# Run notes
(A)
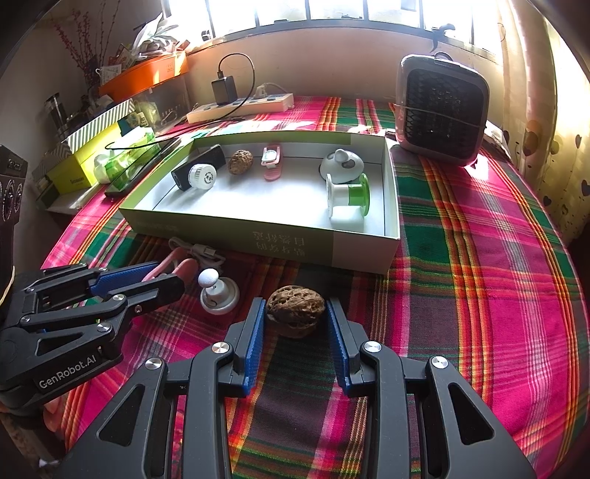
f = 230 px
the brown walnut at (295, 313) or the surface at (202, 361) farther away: the brown walnut at (295, 313)
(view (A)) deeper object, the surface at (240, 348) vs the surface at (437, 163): the surface at (437, 163)
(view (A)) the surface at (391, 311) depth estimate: 0.125 m
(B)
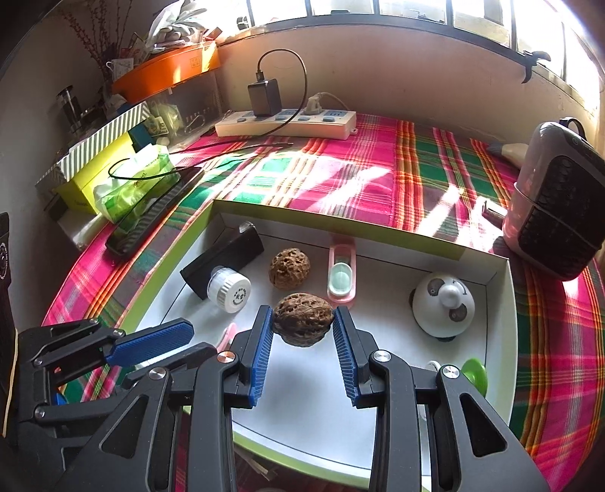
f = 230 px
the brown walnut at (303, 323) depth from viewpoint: 0.104 m
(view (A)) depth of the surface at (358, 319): 0.125 m
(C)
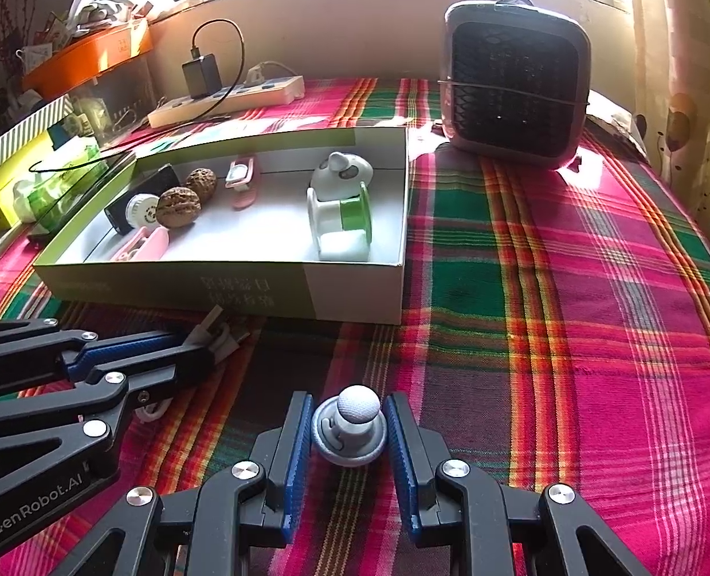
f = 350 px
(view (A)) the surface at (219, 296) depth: 0.126 m
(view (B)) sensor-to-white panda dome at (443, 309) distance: 0.120 m
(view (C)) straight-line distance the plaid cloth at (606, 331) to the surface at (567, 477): 0.079 m
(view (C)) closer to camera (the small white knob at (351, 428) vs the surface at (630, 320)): the small white knob at (351, 428)
